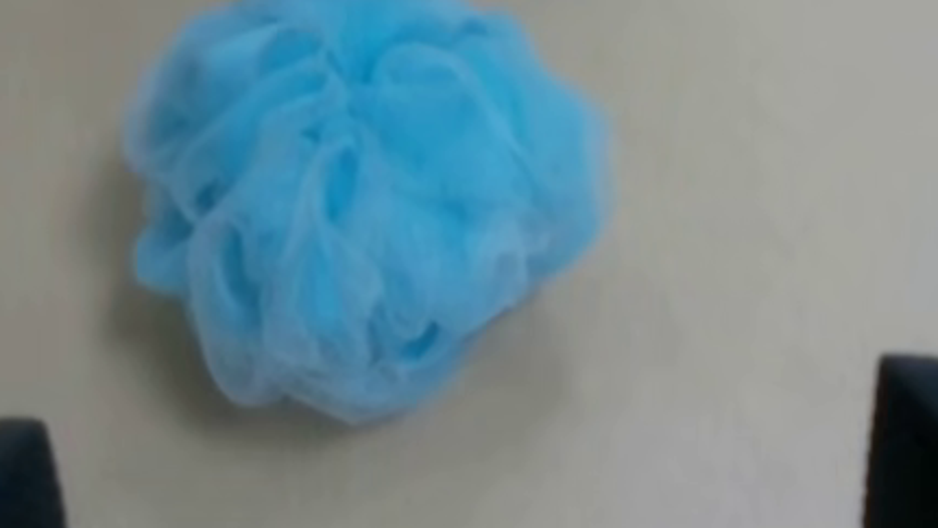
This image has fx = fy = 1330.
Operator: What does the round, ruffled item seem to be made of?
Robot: It seems to be made of soft plastic mesh netting.
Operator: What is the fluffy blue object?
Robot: A bath pouf
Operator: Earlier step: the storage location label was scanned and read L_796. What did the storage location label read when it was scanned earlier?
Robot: The storage location label read L_796.
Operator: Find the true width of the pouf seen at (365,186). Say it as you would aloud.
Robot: One hundred twenty-five millimetres
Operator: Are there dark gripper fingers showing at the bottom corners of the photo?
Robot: Yes, a dark fingertip shows in each bottom corner.
